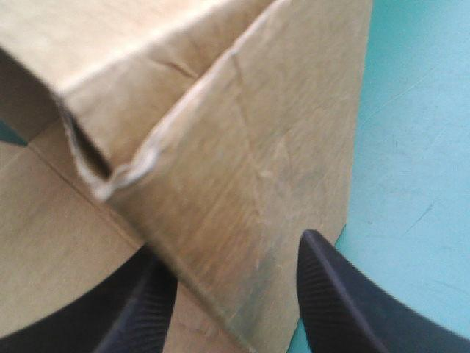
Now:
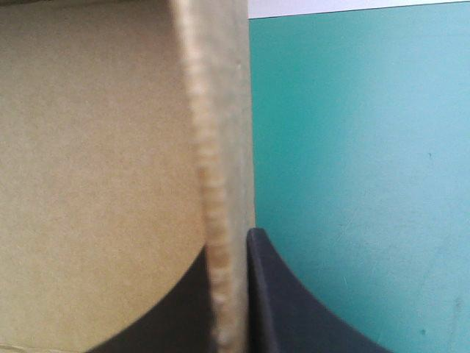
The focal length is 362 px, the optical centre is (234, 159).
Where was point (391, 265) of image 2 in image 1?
[466, 133]
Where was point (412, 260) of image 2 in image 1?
out of view
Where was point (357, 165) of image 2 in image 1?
[444, 26]
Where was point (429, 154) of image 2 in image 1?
out of view
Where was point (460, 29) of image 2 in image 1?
out of view
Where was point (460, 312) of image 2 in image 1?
out of view
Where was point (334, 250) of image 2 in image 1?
[388, 107]
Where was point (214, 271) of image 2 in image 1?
moved
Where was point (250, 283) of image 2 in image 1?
on the gripper
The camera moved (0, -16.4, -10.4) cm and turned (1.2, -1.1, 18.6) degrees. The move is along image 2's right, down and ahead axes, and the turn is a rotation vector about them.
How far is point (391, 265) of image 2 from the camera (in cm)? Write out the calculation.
Match in image 1: (466, 133)
Lens distortion: small
Corrected for the turn = (466, 133) rotated by (-1.2, 1.1, -18.6) degrees = (456, 66)
Parallax in y = 66 − 265 = -199 px
Pixels from centre = 66 − 159 = -93 px
Depth = (focal length × move down − pixels from centre × move ahead) ÷ parallax = (362 × (-16.4) − (-93) × (-10.4)) ÷ (-199) = (-5936.8 − 967.2) ÷ (-199) = -6904 ÷ (-199) = 34.7 cm
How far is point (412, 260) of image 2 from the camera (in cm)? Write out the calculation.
Match in image 1: out of view, so can't triangulate
Depth ≈ 34.7 cm
